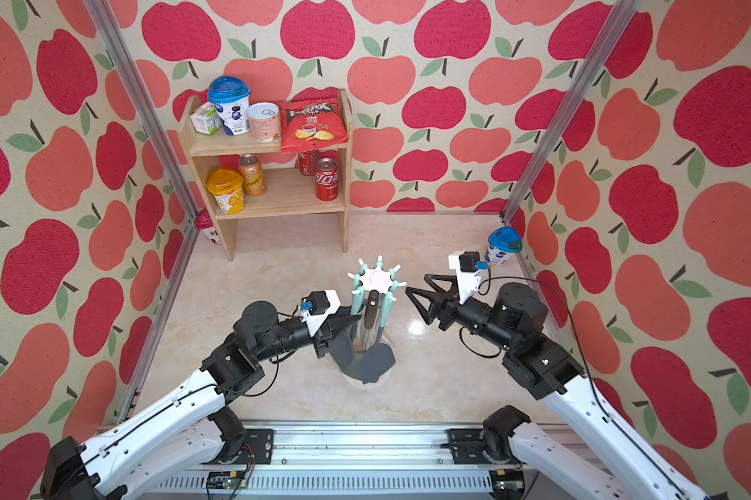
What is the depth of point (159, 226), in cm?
104.2
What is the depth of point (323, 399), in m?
0.828
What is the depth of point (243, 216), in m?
0.944
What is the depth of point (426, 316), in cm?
61.5
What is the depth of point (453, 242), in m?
1.155
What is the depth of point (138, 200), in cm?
92.3
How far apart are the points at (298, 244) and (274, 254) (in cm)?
9.2
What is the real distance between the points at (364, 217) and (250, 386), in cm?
79.4
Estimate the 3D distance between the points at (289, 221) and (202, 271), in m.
0.347
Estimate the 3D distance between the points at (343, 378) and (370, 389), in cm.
7.3
